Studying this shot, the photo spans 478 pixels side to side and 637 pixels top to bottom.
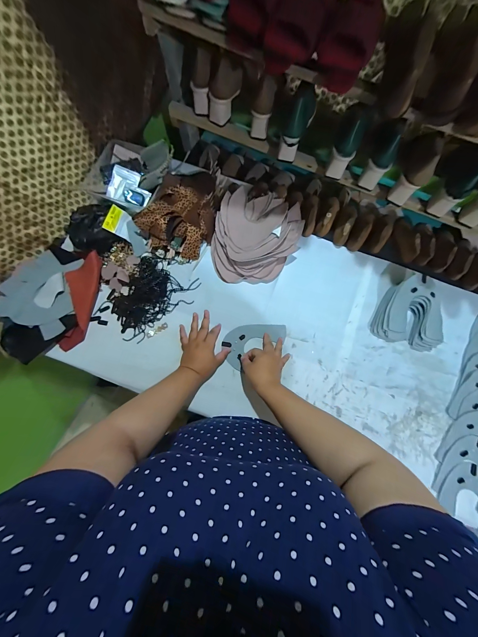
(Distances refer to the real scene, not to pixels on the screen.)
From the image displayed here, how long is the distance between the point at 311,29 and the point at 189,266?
52.0cm

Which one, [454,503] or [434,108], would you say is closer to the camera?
[434,108]

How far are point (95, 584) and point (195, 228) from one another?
645mm

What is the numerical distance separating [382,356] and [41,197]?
3.389ft

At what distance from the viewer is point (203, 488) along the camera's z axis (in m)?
0.248

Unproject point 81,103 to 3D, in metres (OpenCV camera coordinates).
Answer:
(-0.434, -0.594, 0.663)

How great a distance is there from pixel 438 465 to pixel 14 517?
79.3cm

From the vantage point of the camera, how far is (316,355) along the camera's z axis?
639 millimetres

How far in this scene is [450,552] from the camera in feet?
0.712

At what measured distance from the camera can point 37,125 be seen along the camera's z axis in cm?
59.2

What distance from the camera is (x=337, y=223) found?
0.712m

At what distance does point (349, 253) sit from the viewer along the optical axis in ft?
2.361

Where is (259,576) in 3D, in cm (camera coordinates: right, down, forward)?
(1.5, 19.9, 18.5)

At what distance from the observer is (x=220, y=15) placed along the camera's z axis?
0.446 meters

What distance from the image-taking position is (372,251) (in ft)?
2.257

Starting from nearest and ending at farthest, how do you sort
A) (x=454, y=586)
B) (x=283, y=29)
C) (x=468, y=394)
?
(x=454, y=586) → (x=283, y=29) → (x=468, y=394)

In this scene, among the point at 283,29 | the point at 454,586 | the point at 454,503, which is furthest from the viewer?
the point at 454,503

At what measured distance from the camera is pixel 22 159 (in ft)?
1.930

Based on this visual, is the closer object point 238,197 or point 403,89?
point 403,89

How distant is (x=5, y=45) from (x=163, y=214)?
0.411m

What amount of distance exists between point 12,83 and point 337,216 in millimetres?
839

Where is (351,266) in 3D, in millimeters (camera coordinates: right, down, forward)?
(333, -154, 708)

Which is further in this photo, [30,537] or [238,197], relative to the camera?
[238,197]
